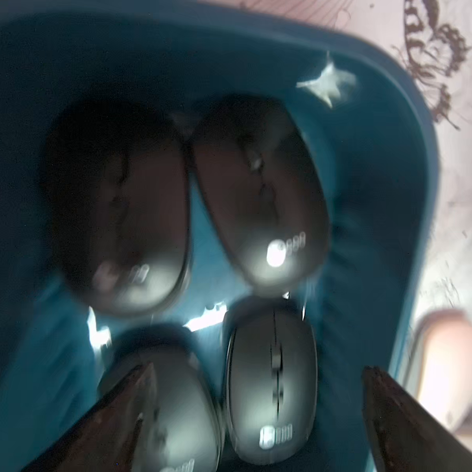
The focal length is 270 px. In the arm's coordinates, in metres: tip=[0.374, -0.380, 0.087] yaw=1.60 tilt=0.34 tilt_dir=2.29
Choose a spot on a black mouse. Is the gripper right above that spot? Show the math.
Black mouse: pixel (258, 181)
Where the gripper would land: (230, 290)
Offset right in the image ≈ 0.011 m
Offset up in the image ≈ 0.063 m
Image right, in the arm's axes = (cos(yaw), sin(yaw)) = (cos(1.60), sin(1.60)) = (-0.029, 1.000)
Image up, in the arm's axes = (-sin(yaw), cos(yaw)) = (-1.000, -0.029)
Move = offset right * image right + offset up * image up = 0.011 * (-0.029, 1.000) + 0.063 * (-1.000, -0.029) = (-0.063, 0.009) m
Goal = tip + move = (0.374, -0.380) + (-0.063, 0.009) = (0.311, -0.371) m
Distance to move = sqrt((-0.063)^2 + 0.009^2) = 0.064 m
Lined up (within 0.02 m)? 0.064 >= 0.02, so no
